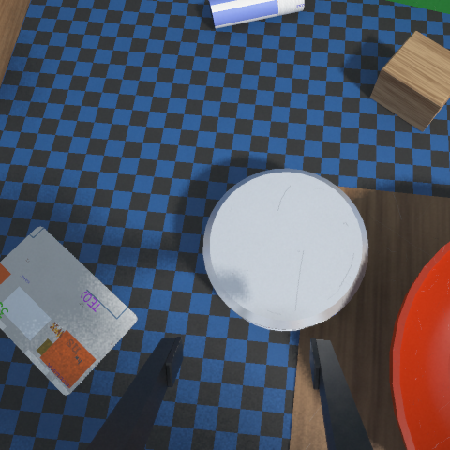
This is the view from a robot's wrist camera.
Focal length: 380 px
(1) Horizontal and vertical move so the jaws point at the block @ column 419, row 80? No need to be exact.
Solution: 95 millimetres right; 99 millimetres up
(2) Question for the scene: gripper goes 430 millimetres ahead in its facing direction — is the battery @ column 250, row 10 still beyond it? Write 1 for yes and 0 for no.
Solution: 0
(3) Question for the scene: gripper goes 110 millimetres ahead in its facing direction — is the can @ column 285, row 249 still beyond it? Write 1 for yes and 0 for no.
Solution: 0
(4) What's the horizontal offset of the can @ column 285, row 249 from the tool tip in this view? No need to be exact.
Solution: 15 millimetres right
(5) how much left or right till im lined up with the card @ column 53, row 309
No need to be exact.
Solution: 116 millimetres left
(6) In the direction the gripper is pointing, how far off is the block @ column 419, row 80? No need to be exact.
Solution: 125 millimetres
(7) How far forward, along the gripper's axis, is the card @ column 53, row 309 from the tips of the jaws? No need to be exact.
Solution: 73 millimetres
